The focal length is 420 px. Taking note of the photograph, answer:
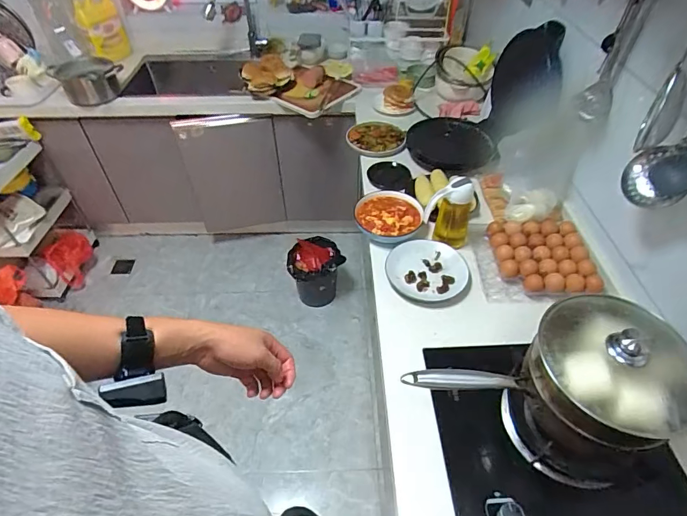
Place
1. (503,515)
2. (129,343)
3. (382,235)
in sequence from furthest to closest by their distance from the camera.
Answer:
(382,235), (503,515), (129,343)

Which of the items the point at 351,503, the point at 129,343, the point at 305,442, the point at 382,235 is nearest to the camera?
the point at 129,343

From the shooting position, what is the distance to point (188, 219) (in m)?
2.587

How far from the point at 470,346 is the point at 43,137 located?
2.331 metres

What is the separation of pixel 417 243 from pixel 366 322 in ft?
3.640

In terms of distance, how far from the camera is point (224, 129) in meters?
2.066

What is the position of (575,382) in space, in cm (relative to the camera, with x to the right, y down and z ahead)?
(35.6, 19.0, 63.9)

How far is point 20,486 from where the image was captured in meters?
0.192

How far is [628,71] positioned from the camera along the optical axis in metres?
0.980

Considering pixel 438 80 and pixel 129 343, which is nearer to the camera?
pixel 129 343

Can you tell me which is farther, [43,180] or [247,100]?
[43,180]

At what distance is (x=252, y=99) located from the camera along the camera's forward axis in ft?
6.438

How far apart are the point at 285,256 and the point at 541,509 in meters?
1.912

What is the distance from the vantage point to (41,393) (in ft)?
0.764

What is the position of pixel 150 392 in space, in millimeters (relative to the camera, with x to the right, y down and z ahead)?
(-233, 162, 503)

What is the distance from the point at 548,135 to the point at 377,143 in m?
0.608

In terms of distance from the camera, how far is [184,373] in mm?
1823

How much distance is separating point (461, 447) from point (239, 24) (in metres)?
2.291

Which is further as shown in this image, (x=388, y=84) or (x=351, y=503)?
(x=388, y=84)

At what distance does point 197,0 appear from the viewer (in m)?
2.121

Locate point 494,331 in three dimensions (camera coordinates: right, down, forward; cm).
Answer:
(34.5, 16.8, 95.5)

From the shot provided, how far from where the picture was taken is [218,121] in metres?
2.050

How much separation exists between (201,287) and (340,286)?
0.789 metres
